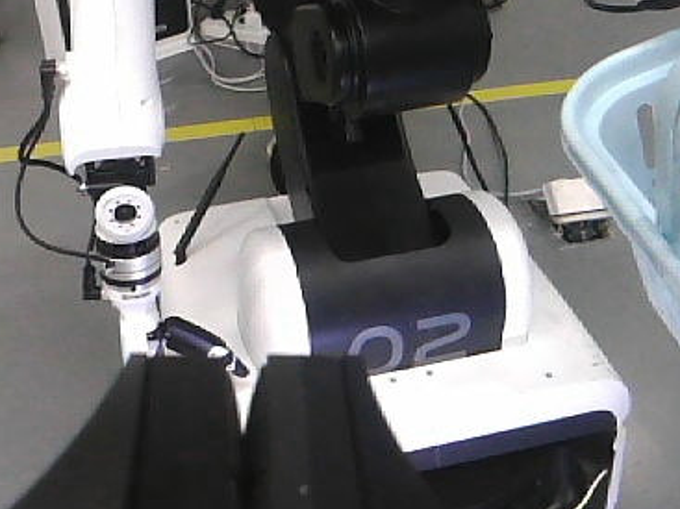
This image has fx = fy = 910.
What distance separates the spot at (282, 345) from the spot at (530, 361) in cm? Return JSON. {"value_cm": 27.0}
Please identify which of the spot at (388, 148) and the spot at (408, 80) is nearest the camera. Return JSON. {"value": "spot at (408, 80)"}
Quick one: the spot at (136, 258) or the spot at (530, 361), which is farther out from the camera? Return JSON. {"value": "spot at (530, 361)"}
